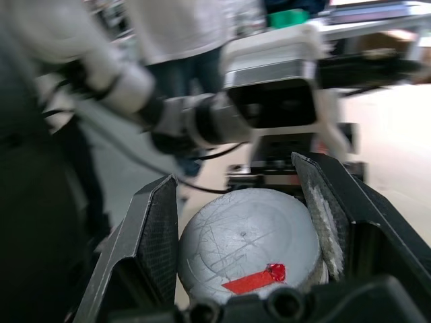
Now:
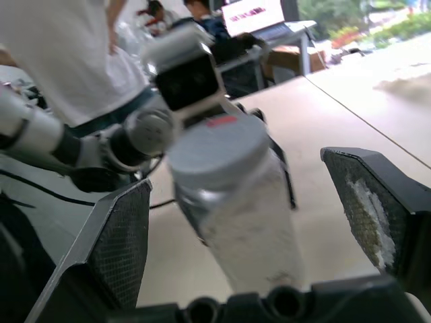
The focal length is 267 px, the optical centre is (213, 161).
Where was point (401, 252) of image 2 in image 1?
on the gripper
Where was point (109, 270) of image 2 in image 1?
on the gripper
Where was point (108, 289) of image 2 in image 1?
on the gripper
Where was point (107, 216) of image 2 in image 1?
on the gripper
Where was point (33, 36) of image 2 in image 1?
out of view
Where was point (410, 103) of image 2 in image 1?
out of view
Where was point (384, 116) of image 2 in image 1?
out of view
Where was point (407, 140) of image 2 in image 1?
out of view
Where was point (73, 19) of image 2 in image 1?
out of view
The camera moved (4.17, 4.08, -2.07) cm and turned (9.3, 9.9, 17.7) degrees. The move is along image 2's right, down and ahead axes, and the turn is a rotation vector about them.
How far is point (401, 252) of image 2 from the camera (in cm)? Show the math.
In image 1: it moves with the camera, so can't triangulate
Depth by eye ≈ 6.1 cm
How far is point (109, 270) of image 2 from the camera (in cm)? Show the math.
In image 1: it moves with the camera, so can't triangulate
Depth by eye ≈ 6.5 cm
